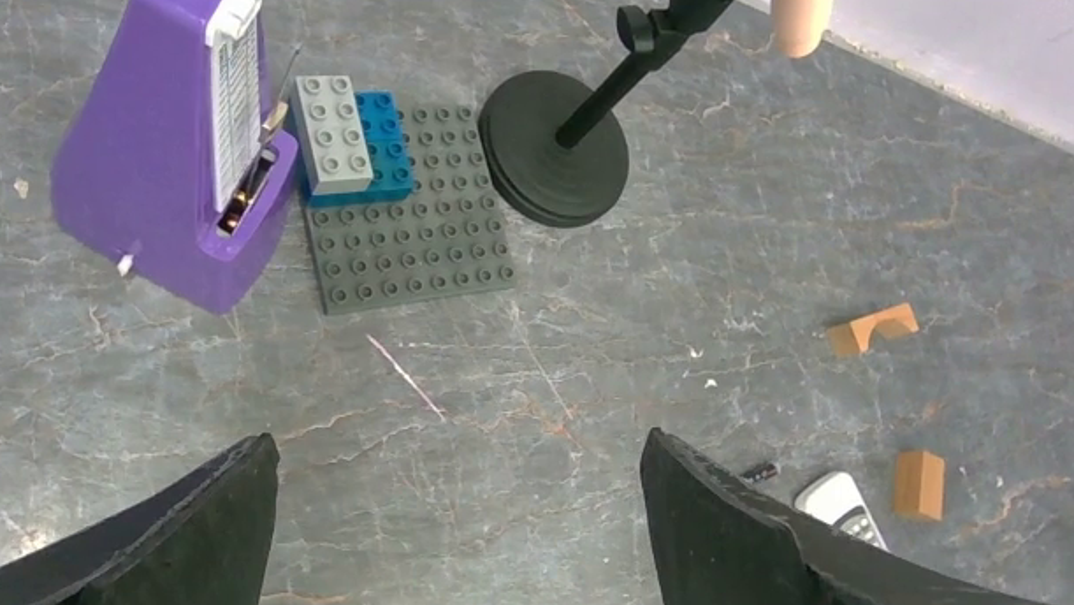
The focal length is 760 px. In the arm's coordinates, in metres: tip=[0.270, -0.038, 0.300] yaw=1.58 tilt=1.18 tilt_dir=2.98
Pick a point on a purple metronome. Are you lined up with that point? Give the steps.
Purple metronome: at (174, 125)
Where the gripper would land, going straight down: (261, 526)
Offset right in the image ≈ -0.063 m
Offset up in the image ≈ 0.144 m
Image right, in the arm's axes = (cos(yaw), sin(yaw)) = (cos(1.58), sin(1.58)) = (-0.009, 1.000)
Image up, in the arm's axes = (-sin(yaw), cos(yaw)) = (-1.000, -0.009)
Move = offset right × image right + offset up × image up = -0.063 × (-0.009, 1.000) + 0.144 × (-1.000, -0.009) = (-0.143, -0.064) m
Goal = tip + move = (0.270, -0.038) + (-0.143, -0.064) = (0.127, -0.102) m
Length of the move = √((-0.143)² + (-0.064)²) = 0.157 m
Lined up (within 0.02 m)? 0.157 ≥ 0.02, so no
